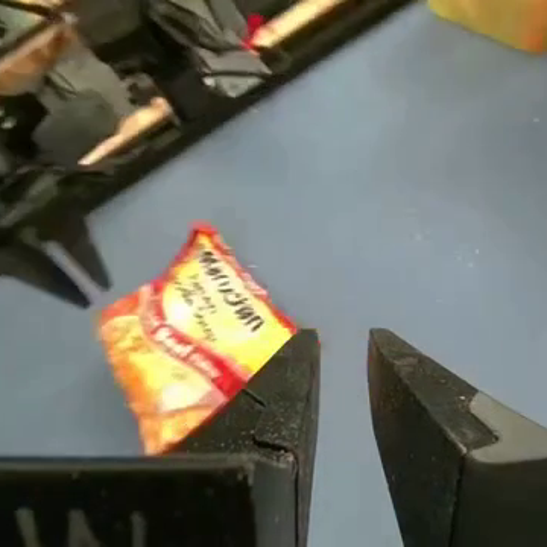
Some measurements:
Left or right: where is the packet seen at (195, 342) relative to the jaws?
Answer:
left
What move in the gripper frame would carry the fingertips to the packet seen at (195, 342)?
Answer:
left 0.076 m, down 0.087 m, forward 0.163 m
